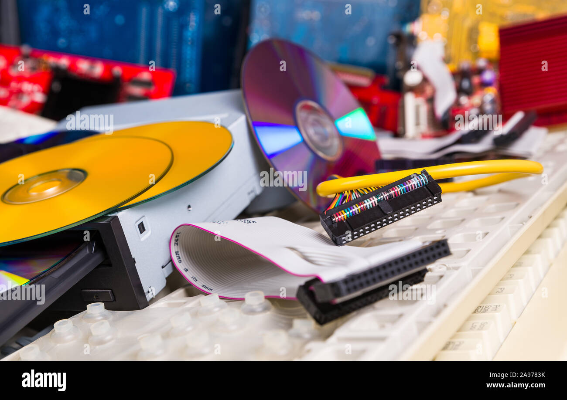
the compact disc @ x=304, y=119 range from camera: 44.2 centimeters
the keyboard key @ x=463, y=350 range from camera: 28.5 centimeters
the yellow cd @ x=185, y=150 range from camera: 37.2 centimeters
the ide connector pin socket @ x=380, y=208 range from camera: 33.3 centimeters
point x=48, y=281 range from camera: 30.7 centimeters
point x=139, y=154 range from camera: 37.0 centimeters
